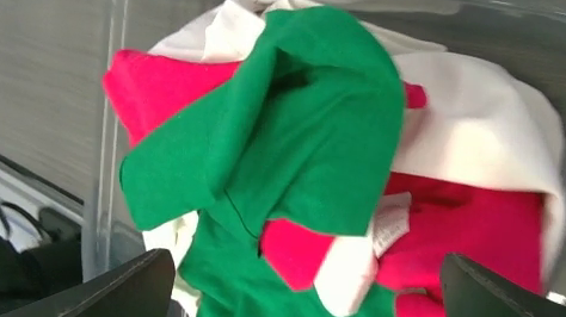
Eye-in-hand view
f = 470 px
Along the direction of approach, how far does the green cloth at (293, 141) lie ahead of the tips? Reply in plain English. The approach-axis offset between the TCP and the green cloth at (293, 141) is 72 mm.
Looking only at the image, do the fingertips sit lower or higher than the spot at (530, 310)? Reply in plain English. The fingertips are higher in the image.
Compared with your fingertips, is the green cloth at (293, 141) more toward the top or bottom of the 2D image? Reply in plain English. The green cloth at (293, 141) is closer to the top edge than the fingertips.
